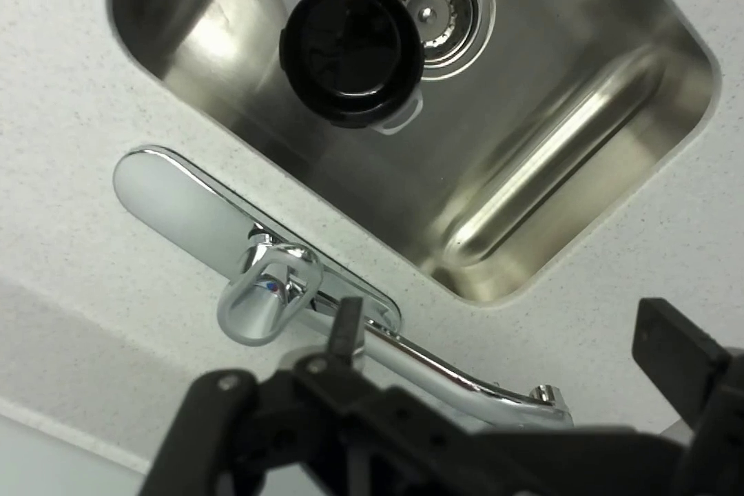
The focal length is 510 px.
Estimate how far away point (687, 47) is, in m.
0.41
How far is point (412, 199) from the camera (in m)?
0.55
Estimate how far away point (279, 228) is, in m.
0.39
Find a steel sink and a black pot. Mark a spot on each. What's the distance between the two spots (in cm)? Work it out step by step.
Steel sink: at (508, 125), depth ~ 52.4 cm
Black pot: at (352, 54), depth ~ 42.0 cm
Difference across the image ~ 15.5 cm
Depth difference = 52.4 - 42.0 = 10.4 cm
Straight-line distance = sqrt(difference across the image**2 + depth difference**2) = sqrt(15.5**2 + 10.4**2) = 18.7 cm
